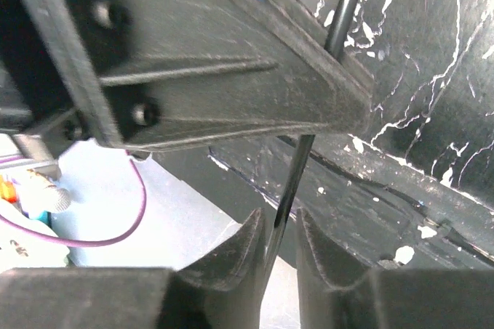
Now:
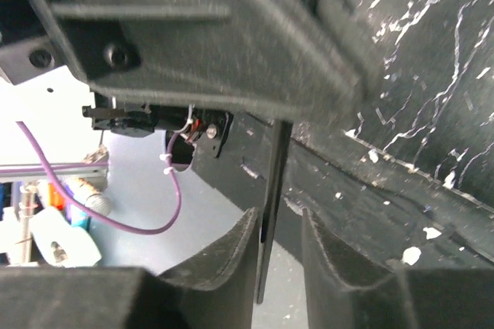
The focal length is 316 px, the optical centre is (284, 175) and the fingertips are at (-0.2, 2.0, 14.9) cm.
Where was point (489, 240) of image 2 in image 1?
[488, 237]
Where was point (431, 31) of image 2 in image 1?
out of view
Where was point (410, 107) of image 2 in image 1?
[401, 92]
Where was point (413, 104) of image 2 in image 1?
[405, 89]
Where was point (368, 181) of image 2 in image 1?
[354, 172]
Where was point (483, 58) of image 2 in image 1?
[490, 33]
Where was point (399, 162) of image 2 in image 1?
[389, 155]
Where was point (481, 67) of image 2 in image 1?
[488, 45]
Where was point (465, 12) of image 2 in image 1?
out of view
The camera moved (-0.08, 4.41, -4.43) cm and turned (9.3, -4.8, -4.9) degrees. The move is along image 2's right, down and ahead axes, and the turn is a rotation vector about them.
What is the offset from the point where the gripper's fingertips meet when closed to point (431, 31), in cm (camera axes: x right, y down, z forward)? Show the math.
Match in image 1: out of view, so can't triangulate
Depth ≈ 26.0 cm
Right of the camera ≈ 12.2 cm
Down from the camera ≈ -12.0 cm
From the fingertips = (right, down, depth) - fingertips = (12.2, -12.0, 26.0) - (-0.2, 2.0, 14.9) = (12.4, -14.0, 11.1) cm
Between the fingers? no
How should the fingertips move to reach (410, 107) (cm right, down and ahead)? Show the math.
Match in image 1: (401, 92)
Lens distortion: small
With the camera's turn undone = (401, 92) rotated by (-9.3, 4.8, 4.9) degrees = (433, 154)
Parallax in y = 154 - 107 = 47 px
Pixels from centre = 154 - 175 = -21 px
Depth = (focal length · move down - pixels from centre · move ahead) / parallax = (316 · 4.41 - (-21) · (-4.43)) / 47 = (1393.56 - 93.03) / 47 = 1300.53 / 47 = 27.7 cm
Right of the camera ≈ 11.2 cm
Down from the camera ≈ -6.0 cm
From the fingertips = (right, down, depth) - fingertips = (11.2, -6.0, 27.7) - (-0.2, 2.0, 14.9) = (11.4, -8.0, 12.8) cm
Between the fingers? no
